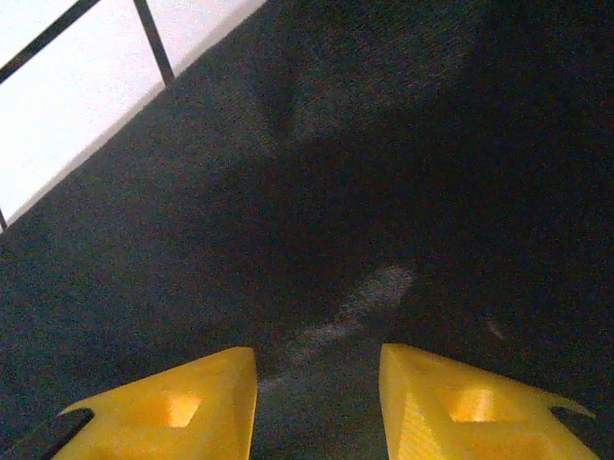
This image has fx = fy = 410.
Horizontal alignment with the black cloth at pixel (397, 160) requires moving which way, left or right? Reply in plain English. The black cloth at pixel (397, 160) lies to the gripper's right.
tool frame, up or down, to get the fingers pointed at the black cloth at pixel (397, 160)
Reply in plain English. In the end effector's frame, pointing straight at the black cloth at pixel (397, 160) requires the gripper to move up.
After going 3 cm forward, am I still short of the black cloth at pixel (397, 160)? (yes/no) no
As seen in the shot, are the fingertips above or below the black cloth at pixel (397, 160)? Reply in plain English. The fingertips appear below the black cloth at pixel (397, 160) in the shot.
